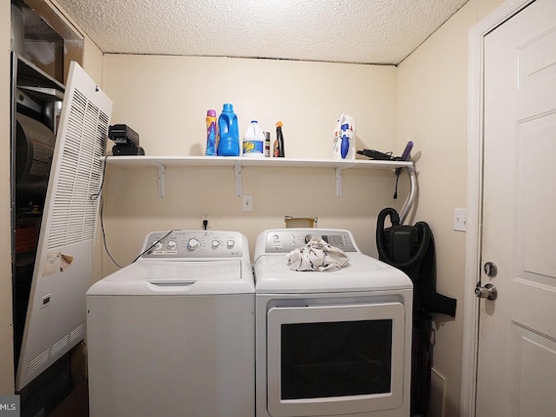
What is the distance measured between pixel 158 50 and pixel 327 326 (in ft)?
6.91

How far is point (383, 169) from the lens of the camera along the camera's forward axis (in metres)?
1.90

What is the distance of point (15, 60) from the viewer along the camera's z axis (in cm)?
96

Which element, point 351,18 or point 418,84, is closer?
point 351,18

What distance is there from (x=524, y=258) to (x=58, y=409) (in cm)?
255

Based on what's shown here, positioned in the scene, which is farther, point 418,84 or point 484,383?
point 418,84

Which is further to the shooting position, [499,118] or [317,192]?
[317,192]

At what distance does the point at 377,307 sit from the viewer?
107cm

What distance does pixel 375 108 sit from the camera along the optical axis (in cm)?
189

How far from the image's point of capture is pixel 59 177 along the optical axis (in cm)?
109

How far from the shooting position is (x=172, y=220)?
170 cm

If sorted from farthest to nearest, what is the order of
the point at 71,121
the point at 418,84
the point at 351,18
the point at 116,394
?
1. the point at 418,84
2. the point at 351,18
3. the point at 71,121
4. the point at 116,394

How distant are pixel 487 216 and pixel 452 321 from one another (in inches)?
25.2

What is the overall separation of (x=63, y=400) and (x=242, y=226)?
5.12 feet

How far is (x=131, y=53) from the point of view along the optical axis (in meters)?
1.65

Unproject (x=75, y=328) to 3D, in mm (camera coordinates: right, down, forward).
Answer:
(-1270, 751, 1352)

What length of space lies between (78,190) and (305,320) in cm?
143

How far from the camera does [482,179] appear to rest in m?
1.23

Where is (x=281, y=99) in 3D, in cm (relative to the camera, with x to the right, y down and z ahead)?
(2, -85, 179)

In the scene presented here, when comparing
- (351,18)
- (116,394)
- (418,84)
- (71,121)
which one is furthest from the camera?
(418,84)

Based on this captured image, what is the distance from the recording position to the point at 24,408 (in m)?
1.09

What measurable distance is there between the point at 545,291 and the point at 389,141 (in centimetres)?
129

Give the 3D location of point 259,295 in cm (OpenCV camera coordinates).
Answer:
(-9, 39, 101)
